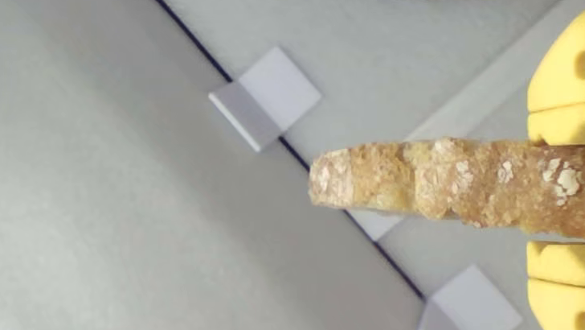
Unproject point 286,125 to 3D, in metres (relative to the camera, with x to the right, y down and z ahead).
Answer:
(-0.006, -0.042, 0.641)

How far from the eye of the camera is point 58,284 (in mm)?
445

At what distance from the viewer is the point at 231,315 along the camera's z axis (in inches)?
19.11

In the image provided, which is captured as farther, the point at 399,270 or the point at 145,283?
the point at 399,270

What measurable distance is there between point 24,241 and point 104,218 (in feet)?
0.218

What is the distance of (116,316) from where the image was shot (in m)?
0.451

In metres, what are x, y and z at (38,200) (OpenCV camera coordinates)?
(-0.206, 0.028, 0.462)

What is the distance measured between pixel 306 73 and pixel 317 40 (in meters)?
0.035

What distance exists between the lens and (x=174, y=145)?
552mm

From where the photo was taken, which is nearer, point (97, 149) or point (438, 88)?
point (97, 149)

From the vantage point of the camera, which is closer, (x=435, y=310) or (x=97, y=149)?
(x=97, y=149)

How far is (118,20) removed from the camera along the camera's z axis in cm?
59.0

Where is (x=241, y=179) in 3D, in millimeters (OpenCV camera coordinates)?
(-49, 13, 579)

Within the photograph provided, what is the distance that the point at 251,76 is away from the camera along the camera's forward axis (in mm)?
639

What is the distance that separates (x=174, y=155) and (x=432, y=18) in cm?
30.4

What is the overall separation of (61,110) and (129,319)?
19.1cm

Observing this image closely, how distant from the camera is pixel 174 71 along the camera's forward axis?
607 mm

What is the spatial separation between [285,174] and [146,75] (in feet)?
0.570

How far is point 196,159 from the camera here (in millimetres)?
557

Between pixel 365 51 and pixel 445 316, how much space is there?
0.933 ft

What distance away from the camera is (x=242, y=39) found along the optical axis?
640mm
